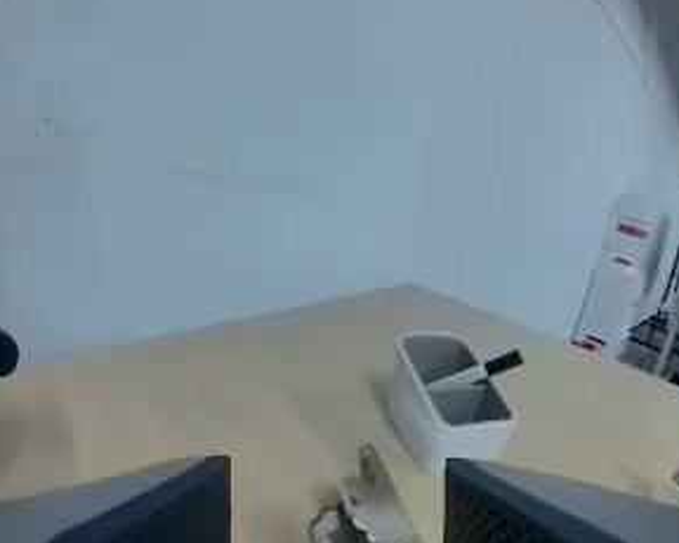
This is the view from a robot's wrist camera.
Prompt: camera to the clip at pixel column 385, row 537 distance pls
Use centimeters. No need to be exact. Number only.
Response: 20

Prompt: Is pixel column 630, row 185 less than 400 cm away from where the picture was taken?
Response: Yes.

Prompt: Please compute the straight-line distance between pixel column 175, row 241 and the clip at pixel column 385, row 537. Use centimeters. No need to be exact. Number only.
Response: 60

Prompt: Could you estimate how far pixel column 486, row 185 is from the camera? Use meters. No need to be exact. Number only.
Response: 1.13

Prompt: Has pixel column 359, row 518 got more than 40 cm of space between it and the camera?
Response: No.

